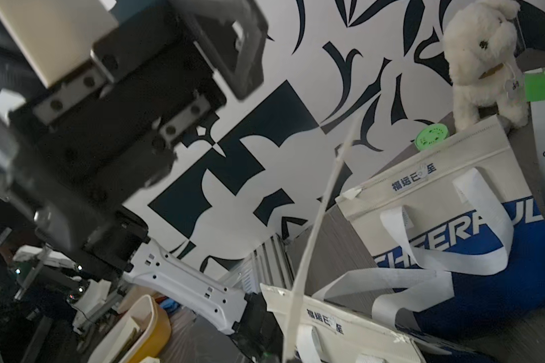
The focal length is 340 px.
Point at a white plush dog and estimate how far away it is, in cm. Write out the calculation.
Position in the image: (483, 59)
Endpoints: (448, 66), (515, 61)
Span in the image = √((515 - 448)² + (66 - 61)²) = 67 px
Physical span ≈ 12.3 cm
Distance from the camera = focal length × physical span / span in the image = 340 × 12.3 / 67 = 62.4 cm
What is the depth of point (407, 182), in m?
0.390
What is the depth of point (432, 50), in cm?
78.1
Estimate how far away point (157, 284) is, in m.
0.528
